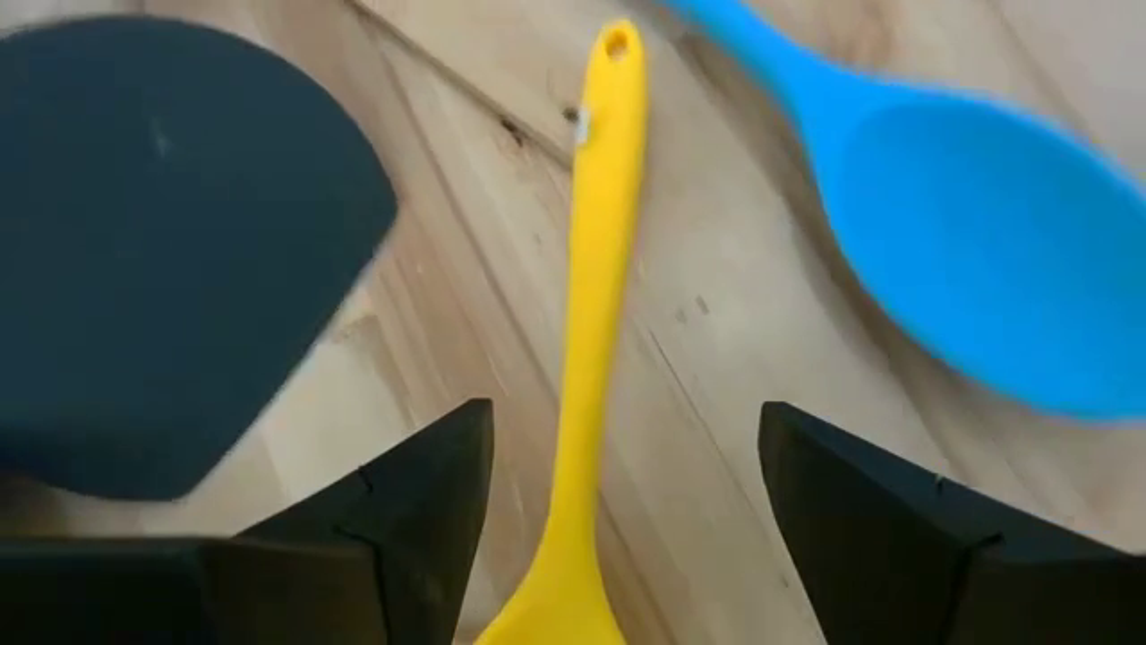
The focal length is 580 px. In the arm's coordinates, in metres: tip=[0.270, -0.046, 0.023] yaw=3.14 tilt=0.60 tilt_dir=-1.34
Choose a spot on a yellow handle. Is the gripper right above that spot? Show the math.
Yellow handle: at (600, 269)
Going straight down, the gripper lands at: (639, 432)
Gap right in the image ≈ -0.007 m
Gap up in the image ≈ 0.037 m
Image right, in the arm's axes = (cos(yaw), sin(yaw)) = (cos(3.14), sin(3.14)) = (-1.000, 0.002)
Image up, in the arm's axes = (-sin(yaw), cos(yaw)) = (-0.002, -1.000)
Move = gap right × image right + gap up × image up = -0.007 × (-1.000, 0.002) + 0.037 × (-0.002, -1.000) = (0.007, -0.037) m
Target = tip + move = (0.270, -0.046) + (0.007, -0.037) = (0.277, -0.083) m
Distance to move = √(0.007² + (-0.037)²) = 0.038 m
Lined up (within 0.02 m)? 0.038 ≥ 0.02, so no
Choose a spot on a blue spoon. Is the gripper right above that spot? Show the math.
Blue spoon: at (966, 251)
Going straight down, the gripper lands at: (639, 432)
Gap right in the image ≈ 0.074 m
Gap up in the image ≈ 0.038 m
Image right, in the arm's axes = (cos(yaw), sin(yaw)) = (cos(3.14), sin(3.14)) = (-1.000, 0.002)
Image up, in the arm's axes = (-sin(yaw), cos(yaw)) = (-0.002, -1.000)
Move = gap right × image right + gap up × image up = 0.074 × (-1.000, 0.002) + 0.038 × (-0.002, -1.000) = (-0.074, -0.038) m
Target = tip + move = (0.270, -0.046) + (-0.074, -0.038) = (0.196, -0.084) m
Distance to move = √((-0.074)² + (-0.038)²) = 0.083 m
Lined up (within 0.02 m)? 0.083 ≥ 0.02, so no
